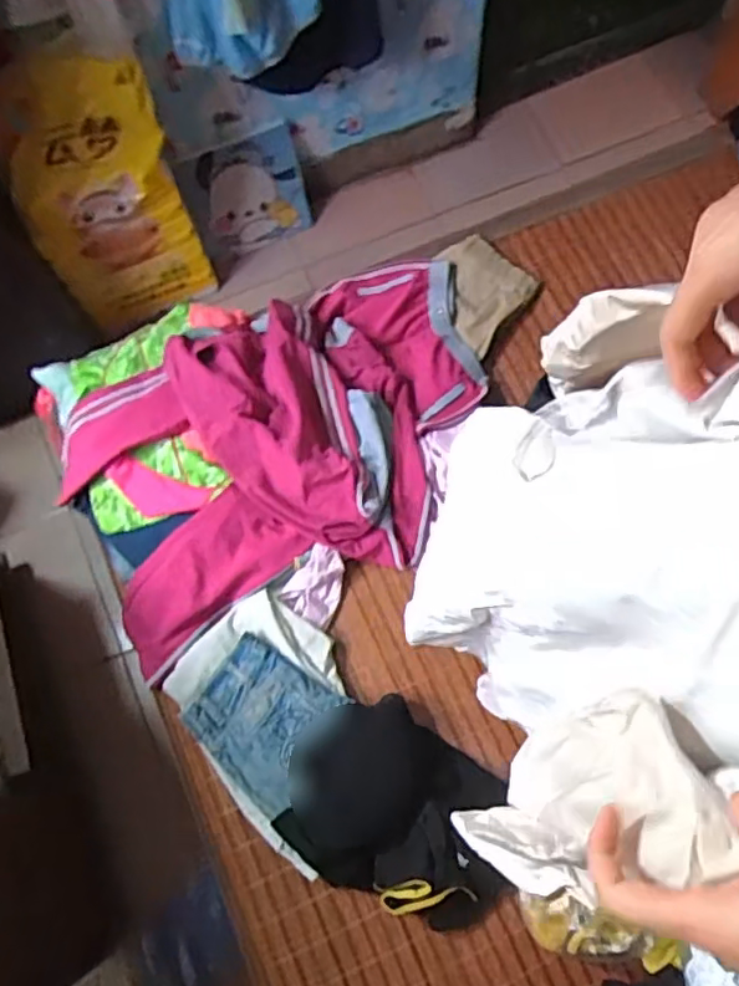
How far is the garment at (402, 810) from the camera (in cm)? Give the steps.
Edge pixels: (302, 741), (499, 902)
True span ≈ 40.8 cm
Span in pixels = √((499 - 302)² + (902 - 741)²) = 254 px
Focal length ≈ 720 px
Depth = focal length · true span / span in pixels = 720 · 40.8 / 254 = 115.7 cm
